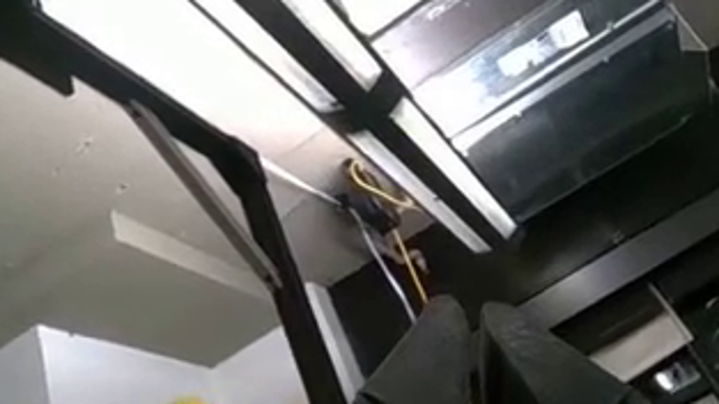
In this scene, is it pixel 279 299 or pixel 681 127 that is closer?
pixel 279 299

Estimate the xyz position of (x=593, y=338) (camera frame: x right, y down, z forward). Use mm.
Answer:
(1113, 646, 3456)

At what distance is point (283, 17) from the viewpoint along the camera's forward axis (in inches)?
62.23

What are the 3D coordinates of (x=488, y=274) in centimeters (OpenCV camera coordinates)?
(63.3, 35.1, 359.8)

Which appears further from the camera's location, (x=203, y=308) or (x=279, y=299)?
(x=203, y=308)

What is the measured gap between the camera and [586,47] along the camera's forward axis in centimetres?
279.5

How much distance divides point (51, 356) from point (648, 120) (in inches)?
114.80

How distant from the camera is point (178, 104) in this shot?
952mm

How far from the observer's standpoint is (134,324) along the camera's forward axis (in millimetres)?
3736

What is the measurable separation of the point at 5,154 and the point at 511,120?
6.266 ft

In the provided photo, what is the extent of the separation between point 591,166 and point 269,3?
236.3cm

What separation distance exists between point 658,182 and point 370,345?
1.600 meters

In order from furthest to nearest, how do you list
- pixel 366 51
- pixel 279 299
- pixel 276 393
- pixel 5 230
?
pixel 276 393 > pixel 5 230 > pixel 366 51 > pixel 279 299

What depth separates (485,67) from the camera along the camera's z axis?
2.708 meters

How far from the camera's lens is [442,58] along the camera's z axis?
2600 millimetres

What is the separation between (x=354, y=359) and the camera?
3.727m

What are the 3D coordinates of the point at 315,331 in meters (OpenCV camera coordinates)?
(-0.053, 0.166, 0.961)

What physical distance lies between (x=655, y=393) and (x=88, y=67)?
3200 mm

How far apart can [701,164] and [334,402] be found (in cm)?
300.1

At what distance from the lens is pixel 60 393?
3.317m

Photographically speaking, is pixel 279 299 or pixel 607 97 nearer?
pixel 279 299

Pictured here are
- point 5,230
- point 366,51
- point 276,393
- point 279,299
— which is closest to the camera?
point 279,299

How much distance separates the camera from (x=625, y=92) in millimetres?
3152
